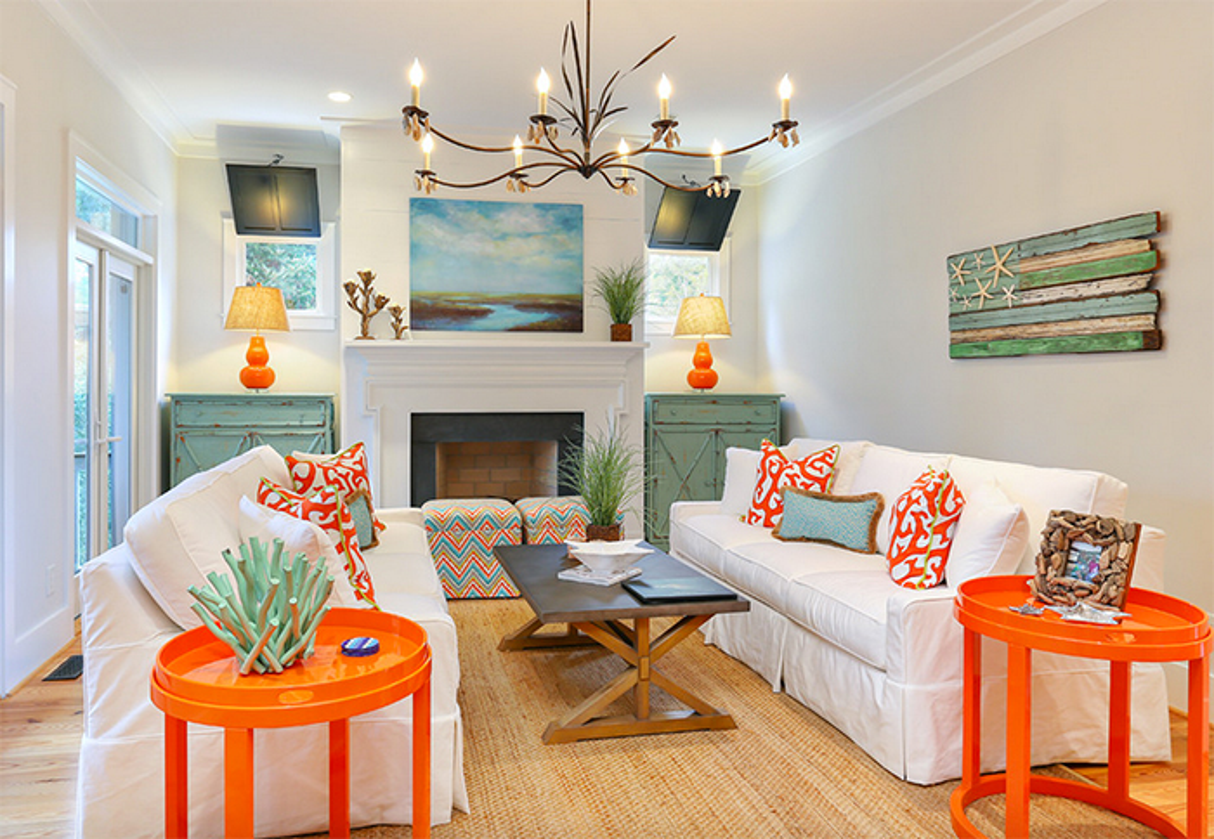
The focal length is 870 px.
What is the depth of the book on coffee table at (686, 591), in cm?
289.8
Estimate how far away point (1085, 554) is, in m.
2.21
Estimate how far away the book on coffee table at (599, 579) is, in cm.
311.3
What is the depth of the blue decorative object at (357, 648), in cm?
185.8
